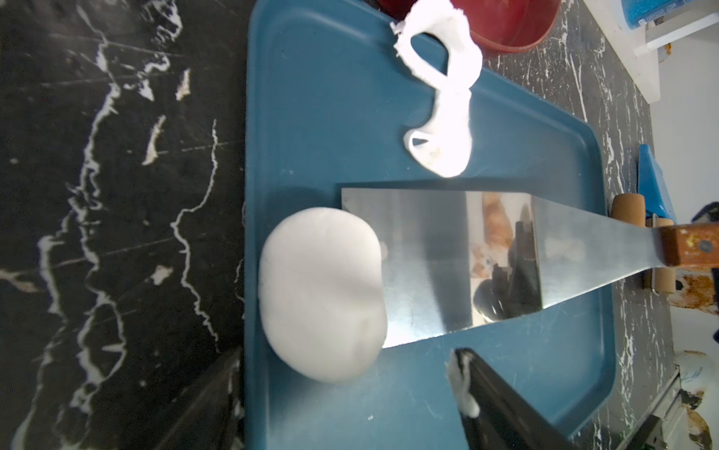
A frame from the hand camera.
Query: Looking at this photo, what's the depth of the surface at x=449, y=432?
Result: The surface at x=449, y=432 sits about 0.15 meters away.
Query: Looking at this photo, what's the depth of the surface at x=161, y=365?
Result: The surface at x=161, y=365 sits about 0.09 meters away.
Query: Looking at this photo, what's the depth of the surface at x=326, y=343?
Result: The surface at x=326, y=343 sits about 0.09 meters away.
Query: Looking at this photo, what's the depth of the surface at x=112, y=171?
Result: The surface at x=112, y=171 sits about 0.09 meters away.
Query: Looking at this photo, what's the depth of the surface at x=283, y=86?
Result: The surface at x=283, y=86 sits about 0.12 meters away.
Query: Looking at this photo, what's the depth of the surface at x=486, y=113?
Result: The surface at x=486, y=113 sits about 0.19 meters away.
